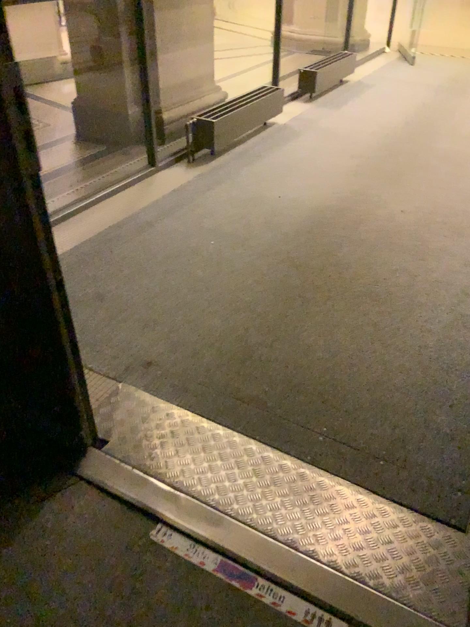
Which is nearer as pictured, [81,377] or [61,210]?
[81,377]

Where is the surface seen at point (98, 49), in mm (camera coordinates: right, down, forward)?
(-1045, -1978, 3992)

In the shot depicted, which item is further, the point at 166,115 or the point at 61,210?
the point at 166,115

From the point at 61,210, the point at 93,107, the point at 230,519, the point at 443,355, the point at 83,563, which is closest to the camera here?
the point at 83,563

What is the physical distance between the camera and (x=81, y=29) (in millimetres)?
3988

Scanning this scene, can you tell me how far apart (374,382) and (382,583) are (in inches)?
31.2

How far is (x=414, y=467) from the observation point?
1.62m

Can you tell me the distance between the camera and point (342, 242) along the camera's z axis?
2.85 meters

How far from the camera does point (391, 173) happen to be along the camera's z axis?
368 cm

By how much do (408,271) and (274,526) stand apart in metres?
1.61

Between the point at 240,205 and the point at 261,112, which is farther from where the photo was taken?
the point at 261,112

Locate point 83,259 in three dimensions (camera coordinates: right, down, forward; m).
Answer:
(-0.78, -0.24, 2.69)

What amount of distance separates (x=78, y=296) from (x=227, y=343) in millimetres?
776

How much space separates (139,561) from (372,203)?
2.59m

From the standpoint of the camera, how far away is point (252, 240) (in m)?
2.86

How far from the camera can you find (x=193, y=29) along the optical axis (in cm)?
434

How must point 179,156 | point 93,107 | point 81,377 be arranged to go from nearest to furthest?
1. point 81,377
2. point 179,156
3. point 93,107

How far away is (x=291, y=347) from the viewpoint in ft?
6.93

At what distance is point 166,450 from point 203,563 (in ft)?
1.32

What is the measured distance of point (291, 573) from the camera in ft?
4.22

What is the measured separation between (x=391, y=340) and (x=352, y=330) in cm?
16

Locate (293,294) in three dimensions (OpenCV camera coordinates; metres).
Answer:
(0.28, -0.06, 2.43)

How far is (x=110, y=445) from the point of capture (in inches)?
64.7
